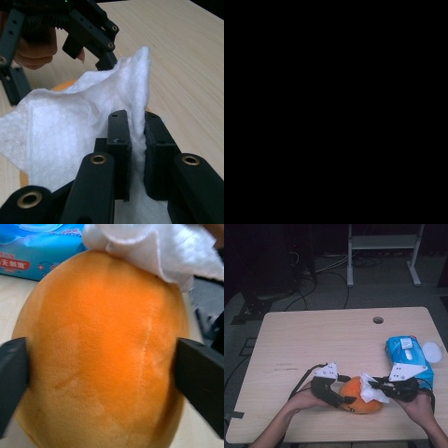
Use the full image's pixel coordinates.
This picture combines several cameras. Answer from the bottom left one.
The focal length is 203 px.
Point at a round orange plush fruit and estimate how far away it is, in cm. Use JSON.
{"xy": [100, 350], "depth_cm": 7.9}
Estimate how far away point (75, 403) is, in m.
0.079
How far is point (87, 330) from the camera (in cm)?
8.1
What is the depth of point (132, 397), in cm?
7.8
